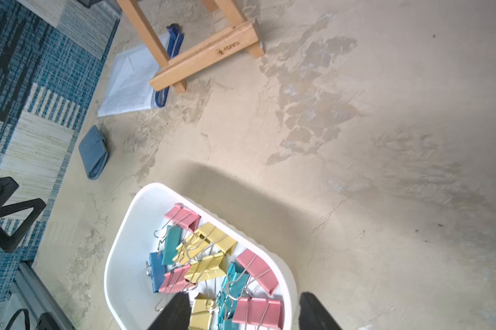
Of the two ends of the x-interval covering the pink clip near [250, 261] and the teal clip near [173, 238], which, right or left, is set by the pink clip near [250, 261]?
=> right
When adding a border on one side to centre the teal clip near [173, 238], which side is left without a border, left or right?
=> right
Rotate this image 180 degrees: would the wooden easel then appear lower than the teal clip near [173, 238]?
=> yes
